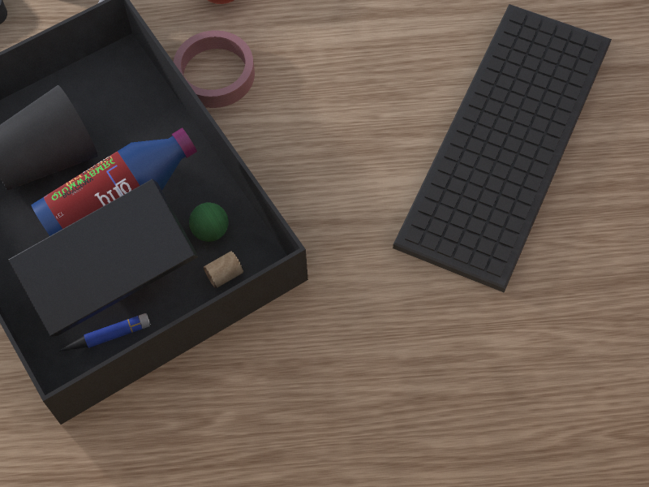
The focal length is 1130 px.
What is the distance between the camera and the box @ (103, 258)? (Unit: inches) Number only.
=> 44.3
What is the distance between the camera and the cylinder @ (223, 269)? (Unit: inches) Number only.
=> 47.3
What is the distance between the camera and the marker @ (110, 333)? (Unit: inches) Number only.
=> 46.6
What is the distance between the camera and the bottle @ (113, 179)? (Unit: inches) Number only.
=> 45.8
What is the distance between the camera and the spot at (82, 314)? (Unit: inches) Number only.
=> 44.2
